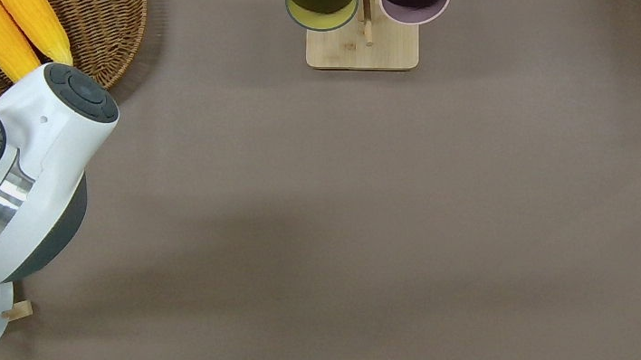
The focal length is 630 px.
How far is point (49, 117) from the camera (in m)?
0.488
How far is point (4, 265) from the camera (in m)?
0.456
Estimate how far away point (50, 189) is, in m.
0.473
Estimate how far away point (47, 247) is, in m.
0.469
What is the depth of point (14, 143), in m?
0.500
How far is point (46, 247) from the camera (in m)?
0.469
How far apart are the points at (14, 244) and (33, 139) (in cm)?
8.0
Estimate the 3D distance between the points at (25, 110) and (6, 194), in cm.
7.9
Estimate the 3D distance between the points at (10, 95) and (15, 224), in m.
0.118
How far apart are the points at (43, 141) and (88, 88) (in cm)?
6.6
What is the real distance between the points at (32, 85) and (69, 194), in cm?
9.2
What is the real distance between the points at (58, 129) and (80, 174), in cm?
4.3
